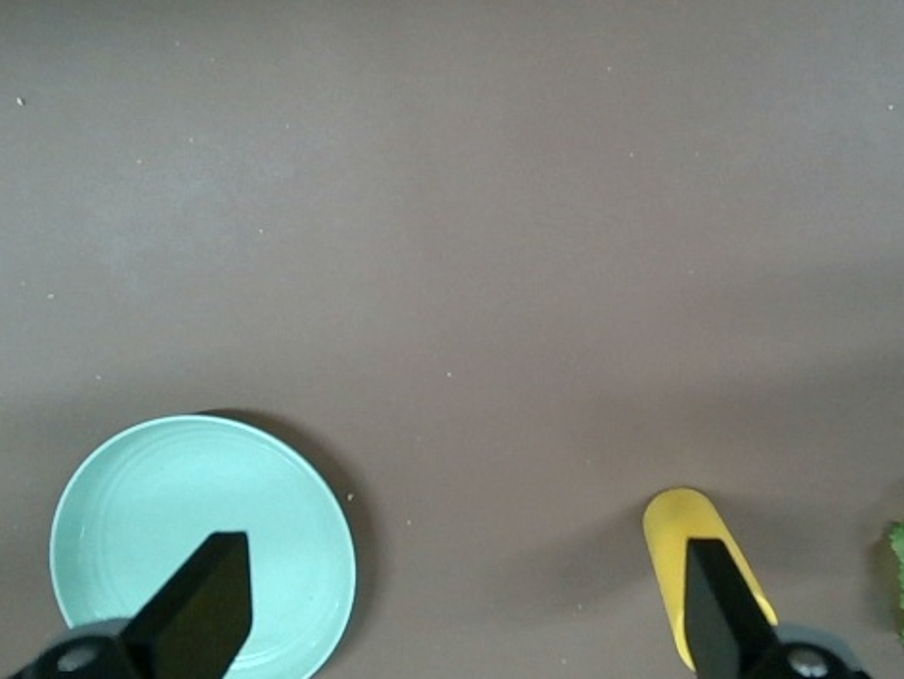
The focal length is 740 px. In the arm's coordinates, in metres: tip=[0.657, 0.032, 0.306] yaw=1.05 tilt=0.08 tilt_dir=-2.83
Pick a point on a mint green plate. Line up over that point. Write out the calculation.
Mint green plate: pixel (176, 481)
Going straight down, the gripper lands at: (528, 346)
Gap right in the picture: about -0.232 m
Gap up in the picture: about -0.086 m
Picture right, in the arm's axes = (cos(yaw), sin(yaw)) = (cos(1.05), sin(1.05)) = (0.498, 0.867)
Picture up, in the arm's axes = (-sin(yaw), cos(yaw)) = (-0.867, 0.498)
Move = gap right * picture right + gap up * picture up = -0.232 * (0.498, 0.867) + (-0.086) * (-0.867, 0.498) = (-0.041, -0.244) m
New position = tip + move = (0.657, 0.032) + (-0.041, -0.244) = (0.616, -0.212) m
Distance to move = sqrt((-0.041)^2 + (-0.244)^2) = 0.247 m
Lined up before moving (within 0.02 m)? 0.247 >= 0.02, so no
